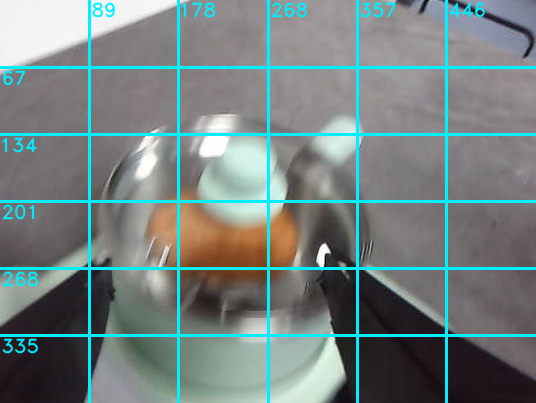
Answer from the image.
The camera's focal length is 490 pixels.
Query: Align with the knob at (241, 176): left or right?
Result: Right
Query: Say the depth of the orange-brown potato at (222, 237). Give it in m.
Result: 0.272 meters
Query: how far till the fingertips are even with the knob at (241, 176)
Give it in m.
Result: 0.130 meters
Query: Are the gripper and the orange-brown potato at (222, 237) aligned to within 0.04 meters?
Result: No
